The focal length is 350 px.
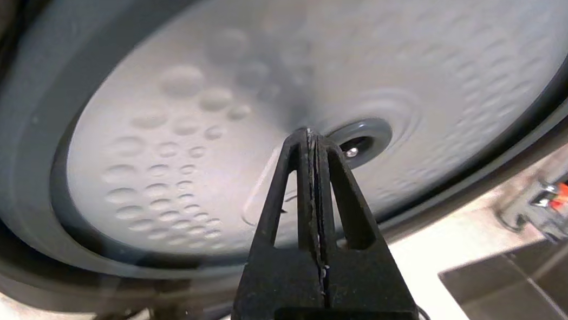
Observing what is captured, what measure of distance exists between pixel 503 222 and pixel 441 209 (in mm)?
538

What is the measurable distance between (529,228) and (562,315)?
0.33 meters

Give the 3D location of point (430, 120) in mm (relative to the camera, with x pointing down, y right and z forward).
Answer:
(-20, 74, 181)

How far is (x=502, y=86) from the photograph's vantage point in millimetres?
175

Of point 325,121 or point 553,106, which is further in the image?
point 553,106

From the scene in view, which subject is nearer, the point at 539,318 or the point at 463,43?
the point at 463,43

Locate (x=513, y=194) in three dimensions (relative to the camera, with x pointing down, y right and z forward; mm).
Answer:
(66, 440, 689)

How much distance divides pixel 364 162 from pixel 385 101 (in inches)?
1.64

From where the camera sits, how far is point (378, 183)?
0.735 feet

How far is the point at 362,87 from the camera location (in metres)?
0.14

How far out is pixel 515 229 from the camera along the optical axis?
27.05 inches

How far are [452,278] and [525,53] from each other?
501 mm

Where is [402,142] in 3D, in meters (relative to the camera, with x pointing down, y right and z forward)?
(-0.009, 0.063, 0.192)

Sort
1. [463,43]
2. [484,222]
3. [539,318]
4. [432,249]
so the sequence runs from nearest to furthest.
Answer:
[463,43], [432,249], [484,222], [539,318]

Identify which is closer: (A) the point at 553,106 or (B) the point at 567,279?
(A) the point at 553,106

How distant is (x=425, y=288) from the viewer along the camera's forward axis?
0.53 metres

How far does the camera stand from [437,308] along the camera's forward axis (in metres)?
0.51

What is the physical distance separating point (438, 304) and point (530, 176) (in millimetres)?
335

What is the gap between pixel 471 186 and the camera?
251 millimetres

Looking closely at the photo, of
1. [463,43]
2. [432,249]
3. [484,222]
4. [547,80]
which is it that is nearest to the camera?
[463,43]

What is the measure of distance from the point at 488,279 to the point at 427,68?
64.7cm

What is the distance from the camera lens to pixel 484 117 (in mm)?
195

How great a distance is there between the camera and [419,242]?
23.66 inches
